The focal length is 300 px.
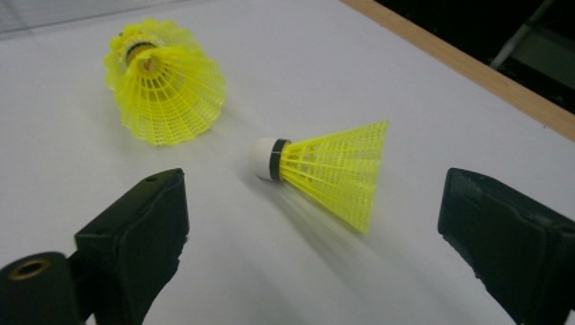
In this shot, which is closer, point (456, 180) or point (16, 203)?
point (456, 180)

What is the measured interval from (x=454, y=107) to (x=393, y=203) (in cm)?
14.1

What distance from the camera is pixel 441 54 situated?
0.368m

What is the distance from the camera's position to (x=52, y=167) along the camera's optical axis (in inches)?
6.85

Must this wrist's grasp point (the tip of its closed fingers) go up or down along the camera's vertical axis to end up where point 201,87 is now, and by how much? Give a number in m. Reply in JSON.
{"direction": "up", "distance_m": 0.059}

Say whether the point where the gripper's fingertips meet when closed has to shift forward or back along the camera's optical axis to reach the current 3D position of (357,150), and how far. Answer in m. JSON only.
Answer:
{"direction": "forward", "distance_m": 0.035}

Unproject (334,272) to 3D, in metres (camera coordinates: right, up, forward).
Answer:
(0.026, -0.061, 0.163)

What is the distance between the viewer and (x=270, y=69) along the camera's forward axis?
265 millimetres

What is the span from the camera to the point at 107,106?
20.9 centimetres

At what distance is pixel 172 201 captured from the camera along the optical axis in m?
0.083

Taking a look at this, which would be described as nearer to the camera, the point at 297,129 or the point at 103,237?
the point at 103,237

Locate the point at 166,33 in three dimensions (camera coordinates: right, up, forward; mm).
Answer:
(-80, 86, 194)

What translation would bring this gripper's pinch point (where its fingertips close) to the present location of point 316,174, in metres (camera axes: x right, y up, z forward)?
(0.007, 0.000, 0.048)

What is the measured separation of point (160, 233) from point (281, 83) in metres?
0.202

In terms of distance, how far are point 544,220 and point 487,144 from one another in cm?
22.3

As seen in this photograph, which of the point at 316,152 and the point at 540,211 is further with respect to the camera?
the point at 316,152

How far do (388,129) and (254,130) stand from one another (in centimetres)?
11.2

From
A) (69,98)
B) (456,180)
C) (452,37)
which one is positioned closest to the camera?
(456,180)

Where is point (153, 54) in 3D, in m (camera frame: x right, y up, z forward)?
(-0.084, 0.068, 0.186)

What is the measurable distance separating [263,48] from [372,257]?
8.42 inches

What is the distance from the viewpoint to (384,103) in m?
0.263

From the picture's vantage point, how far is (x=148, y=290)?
6.9cm

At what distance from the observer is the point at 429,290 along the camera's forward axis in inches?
6.52

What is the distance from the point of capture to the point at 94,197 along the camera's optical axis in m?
0.167

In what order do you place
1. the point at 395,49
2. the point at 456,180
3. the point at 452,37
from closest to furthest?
the point at 456,180
the point at 395,49
the point at 452,37

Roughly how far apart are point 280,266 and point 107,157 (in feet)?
0.413

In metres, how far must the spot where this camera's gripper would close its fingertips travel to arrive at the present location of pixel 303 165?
0.054
